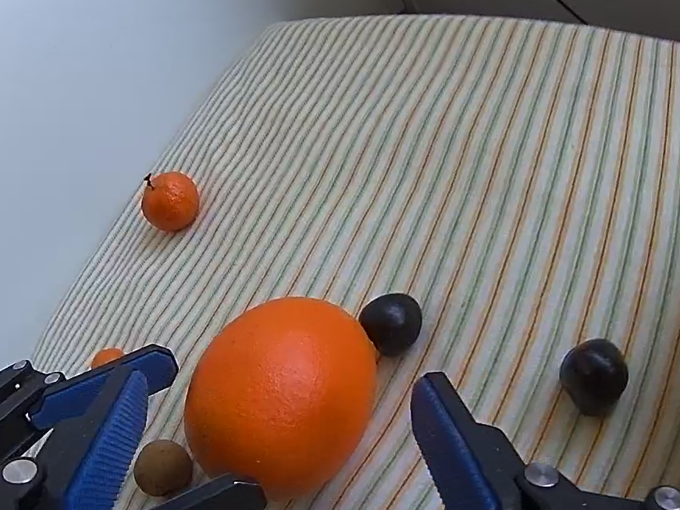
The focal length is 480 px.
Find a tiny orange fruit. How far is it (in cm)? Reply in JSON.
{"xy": [168, 202], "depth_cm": 28.5}
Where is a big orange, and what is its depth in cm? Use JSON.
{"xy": [280, 393], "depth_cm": 13.8}
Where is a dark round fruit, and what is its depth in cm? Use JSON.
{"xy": [592, 368], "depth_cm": 11.9}
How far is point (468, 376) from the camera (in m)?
0.161
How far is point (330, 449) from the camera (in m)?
0.141
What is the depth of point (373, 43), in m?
0.289
